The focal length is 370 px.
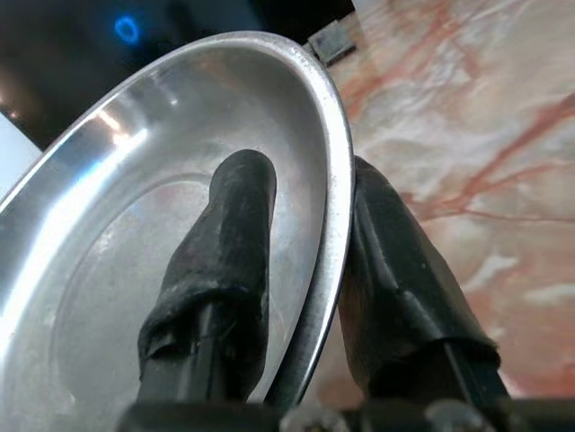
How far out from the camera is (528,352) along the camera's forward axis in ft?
0.46

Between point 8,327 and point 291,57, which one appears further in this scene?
point 8,327

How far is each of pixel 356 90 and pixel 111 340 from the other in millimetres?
412

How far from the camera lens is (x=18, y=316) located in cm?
17.6

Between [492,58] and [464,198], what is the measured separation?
192 mm

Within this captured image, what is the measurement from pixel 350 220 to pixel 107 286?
0.14m

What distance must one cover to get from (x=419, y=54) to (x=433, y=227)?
0.31 meters

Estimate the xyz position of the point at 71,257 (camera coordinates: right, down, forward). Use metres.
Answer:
(-0.112, 0.023, 0.187)

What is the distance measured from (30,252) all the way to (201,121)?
4.57 inches

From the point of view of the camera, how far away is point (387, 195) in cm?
7.2

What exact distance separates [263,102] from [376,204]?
8.4 centimetres

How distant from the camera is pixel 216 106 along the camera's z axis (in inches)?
6.44

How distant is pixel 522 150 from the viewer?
0.22m

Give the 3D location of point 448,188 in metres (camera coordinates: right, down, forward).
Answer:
(0.106, -0.016, 0.233)

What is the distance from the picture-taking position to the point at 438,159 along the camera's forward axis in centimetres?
26.1

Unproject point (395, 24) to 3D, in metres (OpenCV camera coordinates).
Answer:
(0.187, -0.319, 0.606)

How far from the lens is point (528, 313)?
0.497ft

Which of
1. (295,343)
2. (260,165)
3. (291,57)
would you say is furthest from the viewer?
(291,57)

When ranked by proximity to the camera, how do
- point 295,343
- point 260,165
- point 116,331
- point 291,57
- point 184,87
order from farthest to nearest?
point 184,87
point 116,331
point 291,57
point 260,165
point 295,343

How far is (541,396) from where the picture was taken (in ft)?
0.42

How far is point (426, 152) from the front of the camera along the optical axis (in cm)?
27.6

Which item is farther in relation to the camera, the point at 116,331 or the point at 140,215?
the point at 140,215

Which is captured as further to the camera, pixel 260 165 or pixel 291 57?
pixel 291 57
